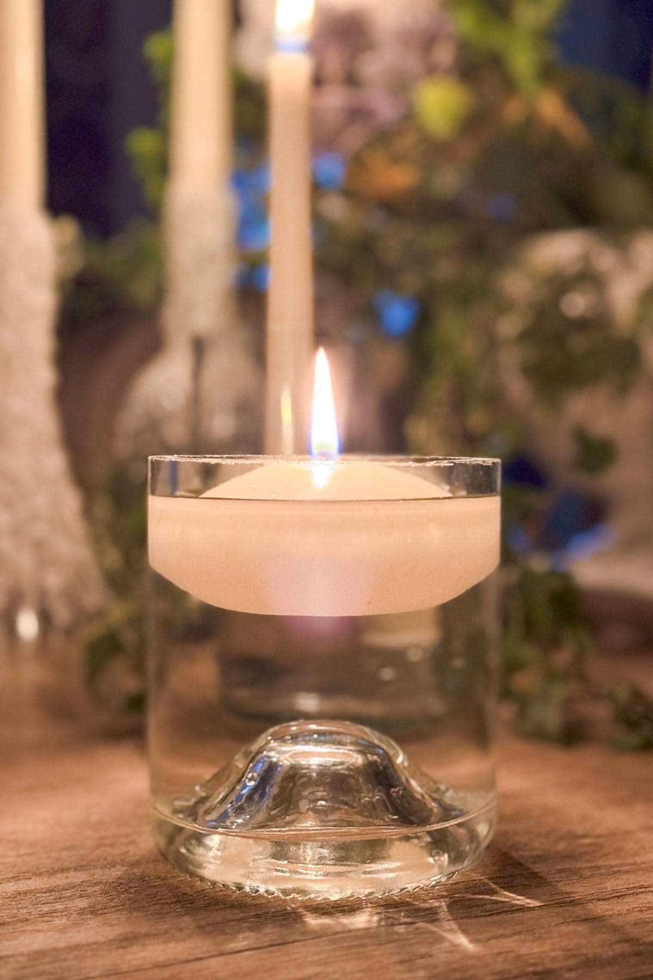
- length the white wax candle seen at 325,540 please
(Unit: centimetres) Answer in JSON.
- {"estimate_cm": 7.2}
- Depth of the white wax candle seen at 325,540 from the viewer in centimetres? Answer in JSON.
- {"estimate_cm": 32.1}
